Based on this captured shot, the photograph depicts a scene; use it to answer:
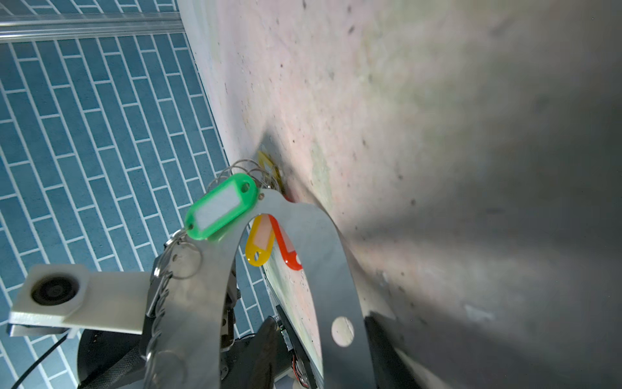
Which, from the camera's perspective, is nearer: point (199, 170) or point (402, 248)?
point (402, 248)

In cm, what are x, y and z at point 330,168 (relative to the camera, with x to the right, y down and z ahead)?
(0.6, -1.2, 8.4)

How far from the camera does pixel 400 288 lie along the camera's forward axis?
67 mm

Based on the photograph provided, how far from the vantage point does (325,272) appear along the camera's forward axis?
0.300 ft

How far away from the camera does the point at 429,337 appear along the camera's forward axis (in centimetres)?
6.2

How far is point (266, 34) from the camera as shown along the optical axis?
0.102 metres

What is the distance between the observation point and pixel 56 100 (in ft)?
1.752

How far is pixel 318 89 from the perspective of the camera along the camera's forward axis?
0.075m

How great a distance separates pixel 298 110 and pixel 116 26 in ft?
2.596

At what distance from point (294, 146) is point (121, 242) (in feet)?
2.268

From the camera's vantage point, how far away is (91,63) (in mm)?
560

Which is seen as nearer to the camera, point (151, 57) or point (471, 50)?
point (471, 50)

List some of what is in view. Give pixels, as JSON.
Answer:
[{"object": "keyring", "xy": [336, 263]}]

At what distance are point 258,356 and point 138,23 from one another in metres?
0.835

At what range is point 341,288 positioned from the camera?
0.087 meters

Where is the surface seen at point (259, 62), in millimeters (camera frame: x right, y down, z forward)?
(-32, -73, 122)

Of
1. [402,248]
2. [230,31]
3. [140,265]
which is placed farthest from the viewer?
[140,265]
